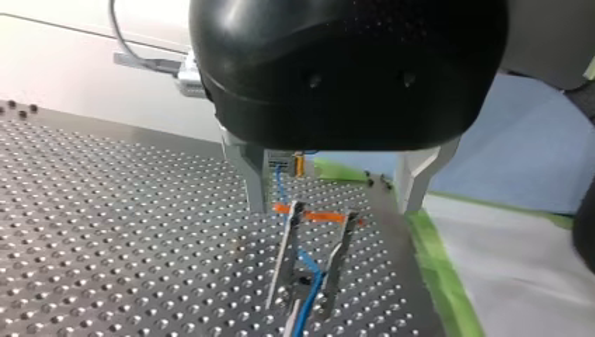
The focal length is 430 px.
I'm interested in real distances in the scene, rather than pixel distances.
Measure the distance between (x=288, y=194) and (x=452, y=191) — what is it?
0.333m

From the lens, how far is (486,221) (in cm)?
63.6

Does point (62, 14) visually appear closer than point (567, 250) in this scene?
No

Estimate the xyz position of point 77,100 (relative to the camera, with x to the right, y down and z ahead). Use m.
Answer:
(-0.560, -0.203, 1.069)

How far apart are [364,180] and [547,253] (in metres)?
0.272

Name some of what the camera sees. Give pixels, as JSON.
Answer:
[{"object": "blue cable", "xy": [312, 294]}, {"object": "connector", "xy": [284, 160]}]

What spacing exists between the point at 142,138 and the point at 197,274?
30.5cm

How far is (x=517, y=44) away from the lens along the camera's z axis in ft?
3.742

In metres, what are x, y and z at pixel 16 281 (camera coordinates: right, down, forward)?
(-0.218, 0.076, 0.325)

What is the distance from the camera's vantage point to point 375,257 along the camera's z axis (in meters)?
0.467

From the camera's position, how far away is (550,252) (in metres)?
0.595

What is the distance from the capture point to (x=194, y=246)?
1.353 ft

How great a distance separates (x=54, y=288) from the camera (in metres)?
0.328

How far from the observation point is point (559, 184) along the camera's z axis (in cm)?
77.9

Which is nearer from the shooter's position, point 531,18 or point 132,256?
point 132,256

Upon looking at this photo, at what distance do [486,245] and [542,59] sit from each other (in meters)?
0.755

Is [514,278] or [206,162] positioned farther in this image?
[206,162]

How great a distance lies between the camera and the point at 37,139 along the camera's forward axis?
0.534m
